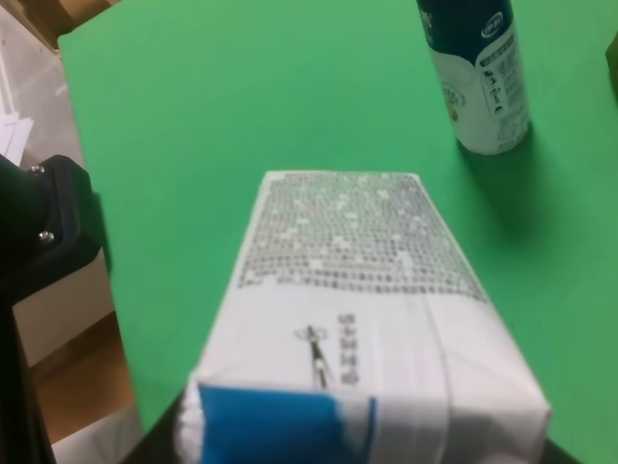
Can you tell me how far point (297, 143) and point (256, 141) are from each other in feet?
0.118

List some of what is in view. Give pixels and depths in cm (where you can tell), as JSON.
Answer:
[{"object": "black mount", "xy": [28, 242], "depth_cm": 50.4}, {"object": "carton", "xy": [357, 321]}]

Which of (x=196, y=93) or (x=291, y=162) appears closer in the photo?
(x=291, y=162)

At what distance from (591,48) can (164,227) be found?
0.334 metres

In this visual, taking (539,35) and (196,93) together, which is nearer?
(539,35)

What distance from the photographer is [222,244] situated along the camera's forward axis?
1.553 feet

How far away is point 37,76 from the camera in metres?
1.172

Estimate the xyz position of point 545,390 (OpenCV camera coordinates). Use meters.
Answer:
(0.129, 0.086, 0.356)

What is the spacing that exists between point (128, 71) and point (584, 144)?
0.402 m

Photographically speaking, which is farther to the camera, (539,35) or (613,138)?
(539,35)

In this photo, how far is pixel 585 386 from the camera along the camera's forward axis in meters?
0.112

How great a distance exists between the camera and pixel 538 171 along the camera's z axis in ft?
1.380

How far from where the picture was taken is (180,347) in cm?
44.2

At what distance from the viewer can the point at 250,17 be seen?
1.922ft

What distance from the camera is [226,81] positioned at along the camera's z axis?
556mm

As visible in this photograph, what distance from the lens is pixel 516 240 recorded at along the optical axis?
0.403m

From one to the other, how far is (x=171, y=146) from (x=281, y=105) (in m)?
0.099

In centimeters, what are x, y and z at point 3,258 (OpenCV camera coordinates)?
(-23.3, 2.0, 49.9)
